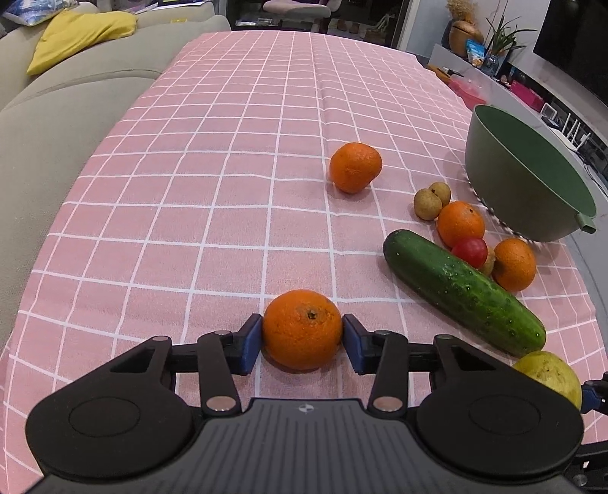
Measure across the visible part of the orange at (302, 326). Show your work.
Physical size ≈ 4.5 cm
Opposite edges: (302, 289), (302, 371)
Apparent size = 371 - 289 = 82 px
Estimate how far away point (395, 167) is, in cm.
28.9
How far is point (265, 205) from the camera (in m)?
0.229
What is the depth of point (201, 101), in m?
0.334
